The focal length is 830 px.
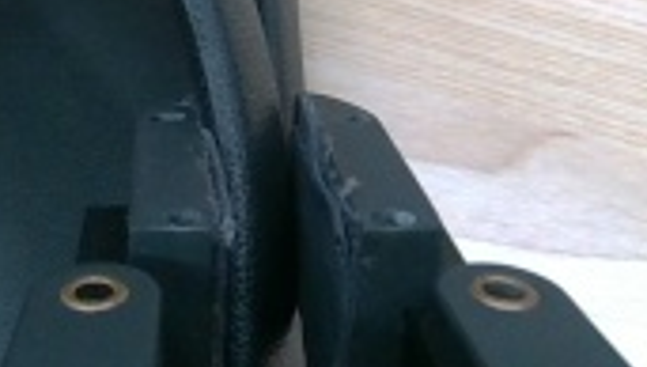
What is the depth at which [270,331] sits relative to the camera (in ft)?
0.295

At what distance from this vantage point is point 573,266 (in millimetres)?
165

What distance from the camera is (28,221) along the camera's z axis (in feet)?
0.459

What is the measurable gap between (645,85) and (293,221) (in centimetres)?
11.0

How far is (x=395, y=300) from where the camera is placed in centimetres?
7.8

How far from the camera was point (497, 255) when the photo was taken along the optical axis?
0.543ft

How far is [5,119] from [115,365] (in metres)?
0.105

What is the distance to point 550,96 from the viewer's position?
0.178 meters

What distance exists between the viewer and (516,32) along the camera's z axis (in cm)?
18.3

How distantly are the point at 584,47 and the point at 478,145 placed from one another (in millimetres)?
32

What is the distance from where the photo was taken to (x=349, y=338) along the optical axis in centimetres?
7.8

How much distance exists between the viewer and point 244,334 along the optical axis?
85 millimetres

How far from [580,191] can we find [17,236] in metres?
0.107

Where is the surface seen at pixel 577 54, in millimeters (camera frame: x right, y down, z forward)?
(52, -27, 181)

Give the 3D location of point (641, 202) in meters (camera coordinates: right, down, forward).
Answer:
(0.059, 0.003, 0.169)

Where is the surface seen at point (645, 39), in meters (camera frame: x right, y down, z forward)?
(0.065, -0.030, 0.182)
